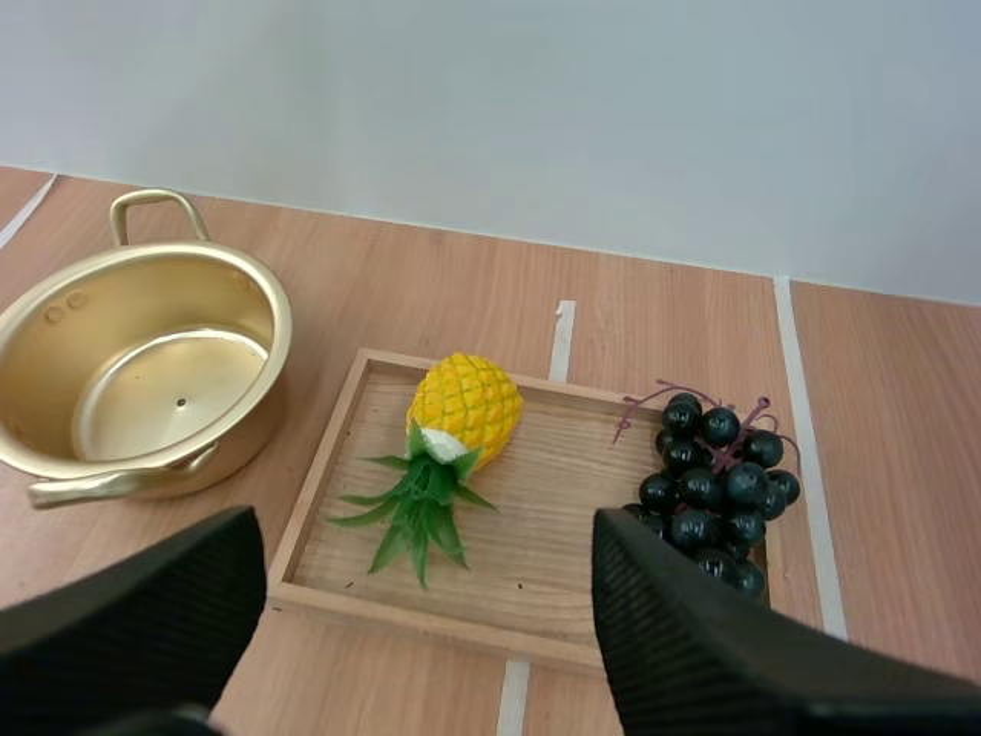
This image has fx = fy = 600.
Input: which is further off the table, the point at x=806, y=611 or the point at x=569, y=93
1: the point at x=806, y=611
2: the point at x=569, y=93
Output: 2: the point at x=569, y=93
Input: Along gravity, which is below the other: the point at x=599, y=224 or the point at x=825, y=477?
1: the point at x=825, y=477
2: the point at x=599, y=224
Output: 1: the point at x=825, y=477
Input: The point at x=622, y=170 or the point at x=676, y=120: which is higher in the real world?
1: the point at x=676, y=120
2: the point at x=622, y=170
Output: 1: the point at x=676, y=120
